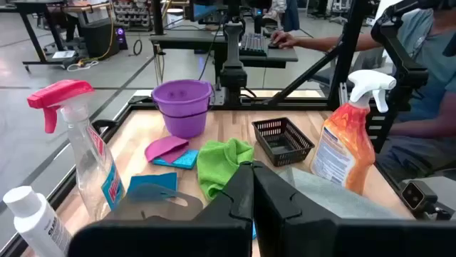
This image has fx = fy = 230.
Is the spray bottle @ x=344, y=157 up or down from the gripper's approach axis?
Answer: To aim directly at the spray bottle @ x=344, y=157, the end effector must shift, in its own frame, down.
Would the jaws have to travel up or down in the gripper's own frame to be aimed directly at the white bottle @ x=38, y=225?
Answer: In gripper coordinates, pointing straight at the white bottle @ x=38, y=225 requires the gripper to move down.
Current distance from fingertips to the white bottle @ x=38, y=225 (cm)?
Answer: The white bottle @ x=38, y=225 sits 31.0 cm from the gripper's fingertips.
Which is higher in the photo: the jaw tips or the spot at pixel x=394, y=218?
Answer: The jaw tips are higher in the photo.
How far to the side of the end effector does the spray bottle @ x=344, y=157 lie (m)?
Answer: Taken left-right from the claw, the spray bottle @ x=344, y=157 is located 0.215 m to the right.
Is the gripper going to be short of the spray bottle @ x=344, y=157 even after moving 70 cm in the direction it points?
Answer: No
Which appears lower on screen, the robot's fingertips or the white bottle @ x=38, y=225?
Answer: In the image, the white bottle @ x=38, y=225 appears lower than the robot's fingertips.
